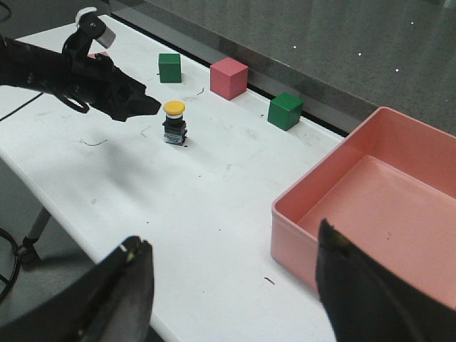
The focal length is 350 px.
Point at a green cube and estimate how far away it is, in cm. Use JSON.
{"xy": [286, 107], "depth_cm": 67.1}
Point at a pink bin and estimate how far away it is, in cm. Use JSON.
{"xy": [383, 188], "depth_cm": 58.6}
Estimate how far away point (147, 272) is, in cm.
10.9
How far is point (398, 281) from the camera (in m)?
0.08
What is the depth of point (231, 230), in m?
0.52
